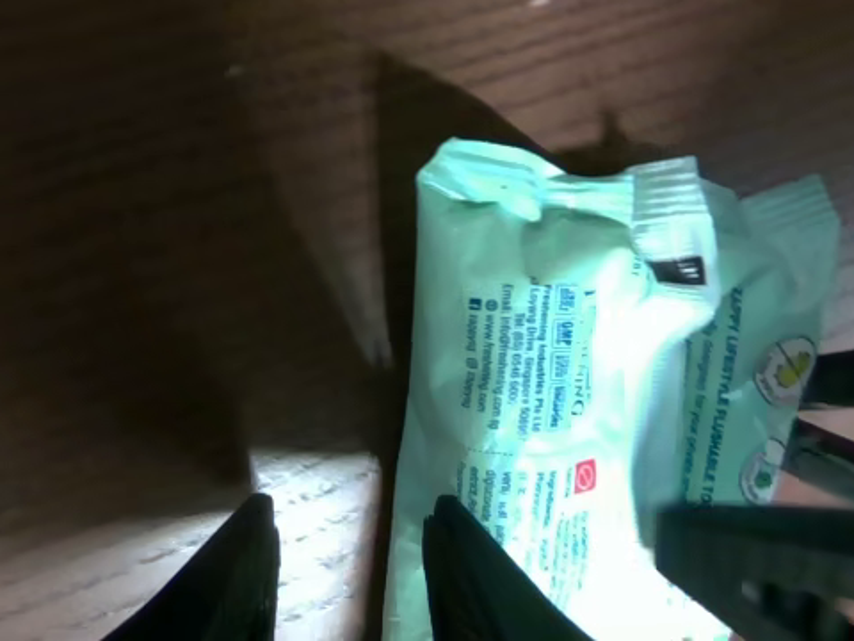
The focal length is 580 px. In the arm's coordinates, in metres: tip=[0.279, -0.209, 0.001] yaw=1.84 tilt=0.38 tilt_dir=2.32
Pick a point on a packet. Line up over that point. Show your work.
Packet: pixel (566, 282)
Where the gripper would land: (321, 488)
Offset right in the image ≈ 0.030 m
Offset up in the image ≈ 0.041 m
Image right, in the arm's axes = (cos(yaw), sin(yaw)) = (cos(1.84), sin(1.84)) = (-0.266, 0.964)
Image up, in the arm's axes = (-sin(yaw), cos(yaw)) = (-0.964, -0.266)
Move = offset right × image right + offset up × image up = 0.030 × (-0.266, 0.964) + 0.041 × (-0.964, -0.266) = (-0.048, 0.018) m
New position = tip + move = (0.279, -0.209) + (-0.048, 0.018) = (0.231, -0.191) m
Length of the move = √((-0.048)² + 0.018²) = 0.051 m
Already lined up (within 0.02 m)? 0.051 ≥ 0.02, so no
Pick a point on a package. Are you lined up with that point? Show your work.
Package: pixel (753, 353)
Where the gripper would land: (321, 488)
Offset right in the image ≈ 0.068 m
Offset up in the image ≈ 0.027 m
Image right, in the arm's axes = (cos(yaw), sin(yaw)) = (cos(1.84), sin(1.84)) = (-0.266, 0.964)
Image up, in the arm's axes = (-sin(yaw), cos(yaw)) = (-0.964, -0.266)
Move = offset right × image right + offset up × image up = 0.068 × (-0.266, 0.964) + 0.027 × (-0.964, -0.266) = (-0.044, 0.058) m
New position = tip + move = (0.279, -0.209) + (-0.044, 0.058) = (0.235, -0.151) m
Length of the move = √((-0.044)² + 0.058²) = 0.073 m
Lined up (within 0.02 m)? 0.073 ≥ 0.02, so no
